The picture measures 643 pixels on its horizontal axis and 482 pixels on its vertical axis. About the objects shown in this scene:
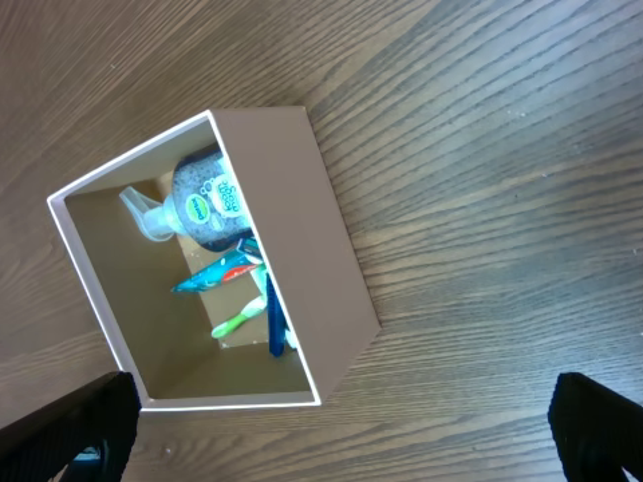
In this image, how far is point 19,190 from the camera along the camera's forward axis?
55.0 cm

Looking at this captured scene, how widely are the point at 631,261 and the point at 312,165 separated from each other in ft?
0.709

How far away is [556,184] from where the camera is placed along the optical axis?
262mm

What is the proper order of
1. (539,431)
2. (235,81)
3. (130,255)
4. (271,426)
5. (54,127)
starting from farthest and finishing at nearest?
1. (54,127)
2. (271,426)
3. (130,255)
4. (235,81)
5. (539,431)

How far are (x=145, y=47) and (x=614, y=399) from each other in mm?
430

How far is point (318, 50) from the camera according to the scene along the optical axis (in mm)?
314

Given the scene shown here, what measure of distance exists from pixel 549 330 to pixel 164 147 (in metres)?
0.289

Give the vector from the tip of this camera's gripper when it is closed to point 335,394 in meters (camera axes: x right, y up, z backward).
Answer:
(0.010, -0.104, -0.299)

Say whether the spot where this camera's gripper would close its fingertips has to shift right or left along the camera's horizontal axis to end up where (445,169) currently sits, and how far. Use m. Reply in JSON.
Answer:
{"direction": "right", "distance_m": 0.081}

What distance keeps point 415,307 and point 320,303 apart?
3.38 inches

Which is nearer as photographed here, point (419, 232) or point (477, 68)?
point (477, 68)

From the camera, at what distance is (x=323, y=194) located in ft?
1.057

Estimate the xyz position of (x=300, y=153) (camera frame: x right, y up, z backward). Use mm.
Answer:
(-14, 63, -311)

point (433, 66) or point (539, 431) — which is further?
point (539, 431)

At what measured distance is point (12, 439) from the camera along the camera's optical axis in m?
0.066

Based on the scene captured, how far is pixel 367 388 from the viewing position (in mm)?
374

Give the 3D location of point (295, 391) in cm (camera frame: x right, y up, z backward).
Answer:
(-1.7, -10.1, -29.2)

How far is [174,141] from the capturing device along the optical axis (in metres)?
0.283

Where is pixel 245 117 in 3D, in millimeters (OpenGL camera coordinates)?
(-46, 76, -266)

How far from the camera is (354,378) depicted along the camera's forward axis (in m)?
0.379

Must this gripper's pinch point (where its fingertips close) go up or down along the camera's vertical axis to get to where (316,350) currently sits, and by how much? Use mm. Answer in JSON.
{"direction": "down", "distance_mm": 33}

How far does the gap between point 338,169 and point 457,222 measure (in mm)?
97

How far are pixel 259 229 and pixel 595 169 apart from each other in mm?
202

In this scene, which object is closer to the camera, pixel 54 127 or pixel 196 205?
pixel 196 205

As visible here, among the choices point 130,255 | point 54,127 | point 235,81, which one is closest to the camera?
point 235,81

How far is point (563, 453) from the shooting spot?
0.286ft

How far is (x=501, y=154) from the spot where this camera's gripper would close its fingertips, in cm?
22.9
